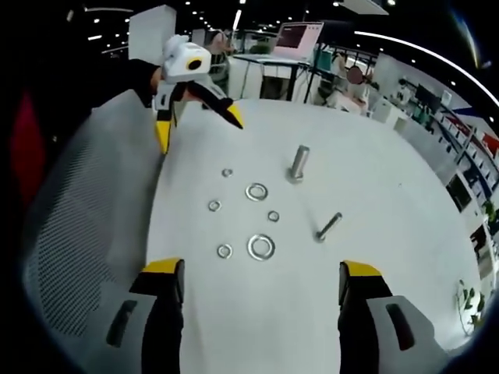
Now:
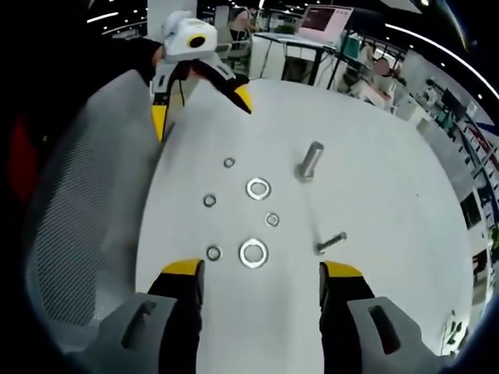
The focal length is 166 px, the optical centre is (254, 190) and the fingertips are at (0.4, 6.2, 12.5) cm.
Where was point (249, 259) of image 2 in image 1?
[257, 253]
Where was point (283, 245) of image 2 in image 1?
[287, 238]
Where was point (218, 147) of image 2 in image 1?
[215, 159]
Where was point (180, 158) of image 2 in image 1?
[180, 173]
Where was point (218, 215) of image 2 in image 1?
[223, 217]
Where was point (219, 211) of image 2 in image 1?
[223, 214]
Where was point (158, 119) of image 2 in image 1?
[163, 133]
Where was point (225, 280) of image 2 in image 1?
[236, 275]
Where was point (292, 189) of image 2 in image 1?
[287, 190]
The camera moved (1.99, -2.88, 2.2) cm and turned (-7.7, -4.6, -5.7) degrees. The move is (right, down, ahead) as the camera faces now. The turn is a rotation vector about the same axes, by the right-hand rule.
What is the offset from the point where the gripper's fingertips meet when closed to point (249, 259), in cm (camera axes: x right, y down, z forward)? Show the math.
Same point in image 1: (257, 253)
Lens distortion: small
With the camera's turn undone = (257, 253) rotated by (7.7, 4.6, 5.7) degrees = (265, 229)
Disparity in y = 229 - 259 = -30 px
Pixels from centre = 229 - 190 = 39 px
Depth = (focal length * move down - pixels from centre * move ahead) / disparity = (166 * (-2.88) - 39 * 2.2) / (-30) = (-478.08 - 85.8) / (-30) = -563.88 / (-30) = 18.8 cm
Right of the camera: about -0.6 cm
Down from the camera: about 8.3 cm
From the fingertips = (right, down, depth) - fingertips = (-0.6, 8.3, 18.8) - (0.4, 6.2, 12.5) = (-1.0, 2.1, 6.3) cm
Between the fingers? no
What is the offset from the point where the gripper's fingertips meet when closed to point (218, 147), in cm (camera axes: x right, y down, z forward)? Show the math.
Same point in image 1: (215, 159)
Lens distortion: small
With the camera's turn undone = (215, 159) rotated by (7.7, 4.6, 5.7) degrees = (232, 133)
Disparity in x = 232 - 218 = 14 px
Pixels from centre = 232 - 254 = -22 px
Depth = (focal length * move right - pixels from centre * move ahead) / disparity = (166 * 1.99 - (-22) * 2.2) / 14 = (330.34 - (-48.4)) / 14 = 378.74 / 14 = 27.1 cm
Right of the camera: about -6.1 cm
Down from the camera: about -7.3 cm
From the fingertips = (right, down, depth) - fingertips = (-6.1, -7.3, 27.1) - (0.4, 6.2, 12.5) = (-6.5, -13.5, 14.6) cm
Between the fingers? no
